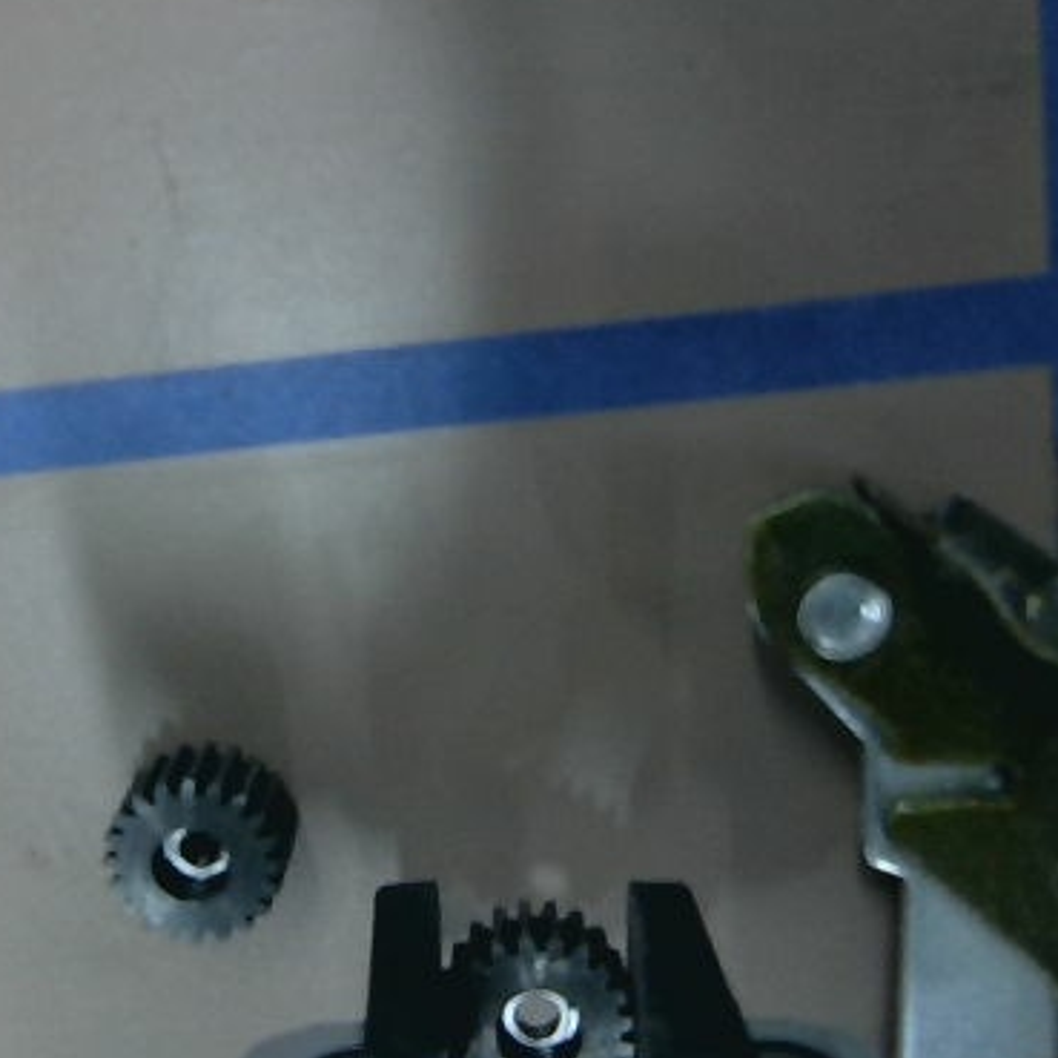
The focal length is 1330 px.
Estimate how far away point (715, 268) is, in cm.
14.9
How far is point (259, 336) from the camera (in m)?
0.15
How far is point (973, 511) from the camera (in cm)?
14.8
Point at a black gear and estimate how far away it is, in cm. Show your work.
Pixel: (202, 835)
Edge pixels: (158, 928), (243, 759)
Span in pixels = √((243 − 158)² + (928 − 759)²) = 189 px
Actual span ≈ 2.2 cm
Distance = focal length × actual span ÷ span in pixels = 1330 × 2.2 ÷ 189 = 15.5 cm
